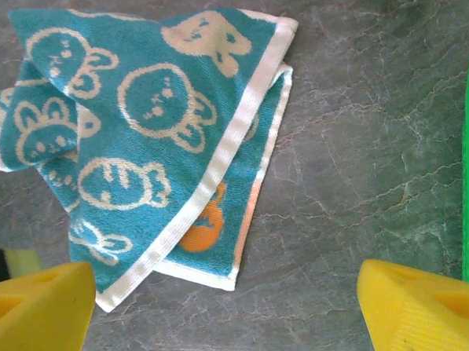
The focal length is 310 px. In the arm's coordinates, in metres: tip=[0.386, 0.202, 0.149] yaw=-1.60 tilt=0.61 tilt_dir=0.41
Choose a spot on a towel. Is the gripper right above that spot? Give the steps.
Towel: at (147, 119)
Spot straight below the gripper: (278, 226)
Error right in the image ~ -0.074 m
Error up in the image ~ 0.070 m
Image right, in the arm's axes = (cos(yaw), sin(yaw)) = (cos(-1.60), sin(-1.60)) = (-0.029, -1.000)
Image up, in the arm's axes = (-sin(yaw), cos(yaw)) = (1.000, -0.029)
Move = error right * image right + error up * image up = -0.074 * (-0.029, -1.000) + 0.070 * (1.000, -0.029) = (0.072, 0.072) m
Goal = tip + move = (0.386, 0.202) + (0.072, 0.072) = (0.458, 0.274) m
Distance to move = sqrt(0.072**2 + 0.072**2) = 0.102 m
Lined up (within 0.02 m)? 0.102 >= 0.02, so no
